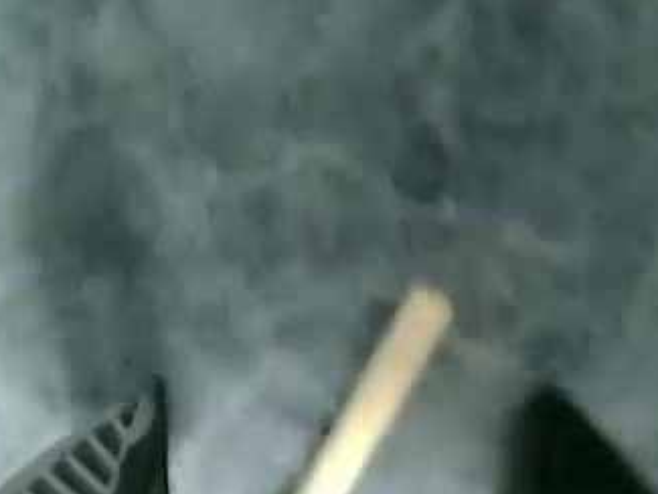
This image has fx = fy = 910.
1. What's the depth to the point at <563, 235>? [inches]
4.4 inches.
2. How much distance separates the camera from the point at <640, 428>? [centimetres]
12.5 centimetres.
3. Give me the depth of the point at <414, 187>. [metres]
0.107 metres.
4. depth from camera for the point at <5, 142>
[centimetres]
9.9 centimetres.
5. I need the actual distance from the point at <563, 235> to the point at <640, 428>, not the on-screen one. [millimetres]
32 millimetres.
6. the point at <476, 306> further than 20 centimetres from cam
No.
